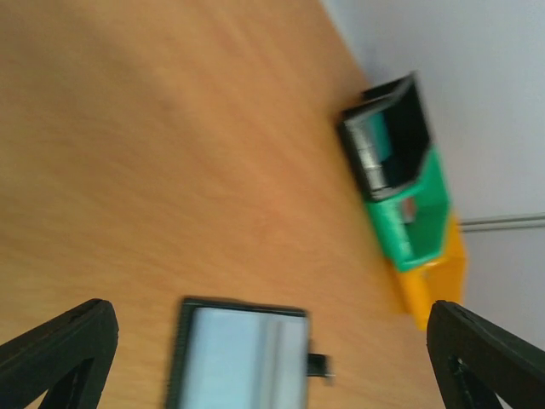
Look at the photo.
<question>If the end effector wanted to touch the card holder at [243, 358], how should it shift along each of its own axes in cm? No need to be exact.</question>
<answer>2 to the left; 15 down; 11 forward</answer>
